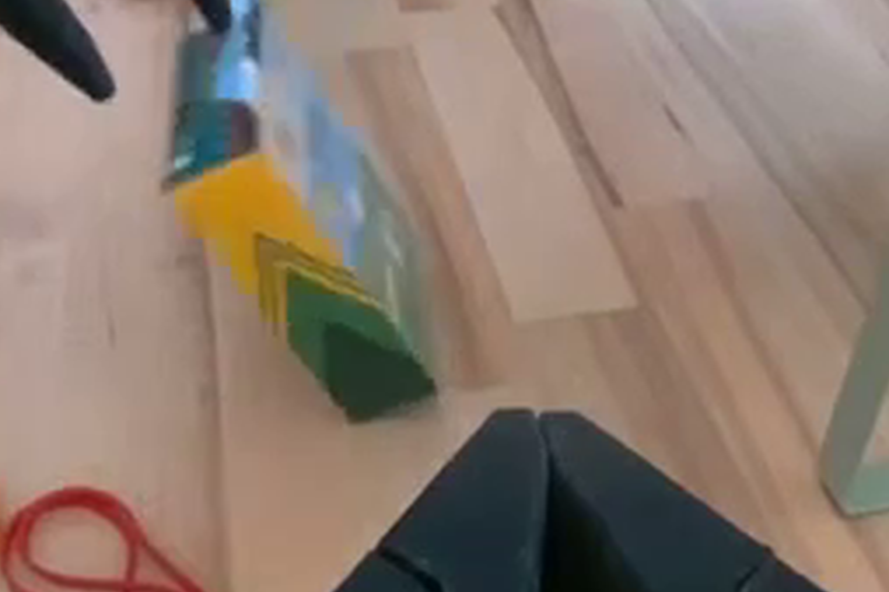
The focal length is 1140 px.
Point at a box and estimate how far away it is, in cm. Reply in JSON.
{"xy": [281, 194], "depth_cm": 26.6}
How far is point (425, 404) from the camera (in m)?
0.33
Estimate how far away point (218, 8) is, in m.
0.27
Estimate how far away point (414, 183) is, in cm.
41.4
